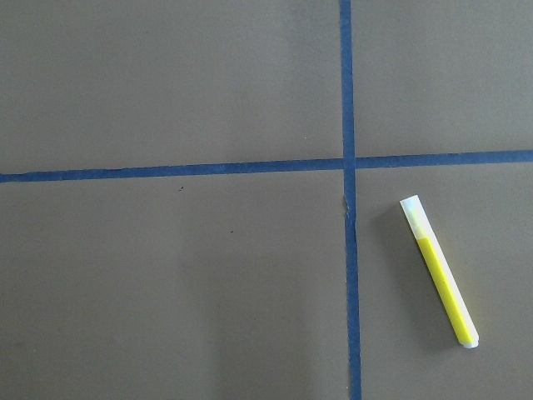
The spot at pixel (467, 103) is 0.0 cm above the table.
